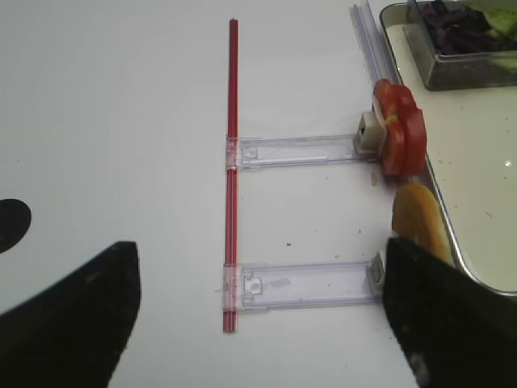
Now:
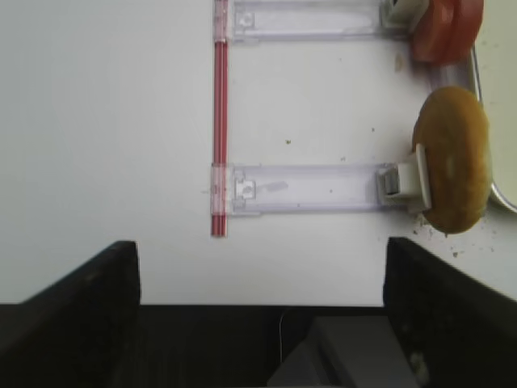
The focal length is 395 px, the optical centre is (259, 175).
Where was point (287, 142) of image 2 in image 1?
[288, 244]
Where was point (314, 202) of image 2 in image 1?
[315, 295]
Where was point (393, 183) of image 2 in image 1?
[380, 270]
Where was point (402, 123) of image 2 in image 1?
[384, 224]
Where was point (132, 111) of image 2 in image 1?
[158, 225]
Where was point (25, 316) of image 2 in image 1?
on the gripper
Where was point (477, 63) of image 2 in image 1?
[437, 175]
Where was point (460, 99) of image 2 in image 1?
[415, 189]
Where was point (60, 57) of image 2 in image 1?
[104, 189]
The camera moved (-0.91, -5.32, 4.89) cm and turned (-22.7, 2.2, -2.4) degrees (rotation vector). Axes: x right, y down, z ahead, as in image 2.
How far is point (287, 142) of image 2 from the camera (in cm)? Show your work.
Match in image 1: (288, 244)
Lens distortion: small
With the camera's turn undone = (288, 244) rotated by (22.7, -2.2, 2.4) degrees = (273, 86)
Parallax in y = 86 - 142 = -56 px
Pixels from centre = 86 - 175 = -89 px
Depth = (focal length * move down - pixels from centre * move ahead) / parallax = (395 * (-5.32) - (-89) * 4.89) / (-56) = (-2101.4 - (-435.21)) / (-56) = -1666.19 / (-56) = 29.8 cm
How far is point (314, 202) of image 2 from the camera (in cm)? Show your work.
Match in image 1: (315, 295)
Lens distortion: small
With the camera's turn undone = (315, 295) rotated by (22.7, -2.2, 2.4) degrees = (296, 137)
Parallax in y = 137 - 202 = -65 px
Pixels from centre = 137 - 175 = -38 px
Depth = (focal length * move down - pixels from centre * move ahead) / parallax = (395 * (-5.32) - (-38) * 4.89) / (-65) = (-2101.4 - (-185.82)) / (-65) = -1915.58 / (-65) = 29.5 cm
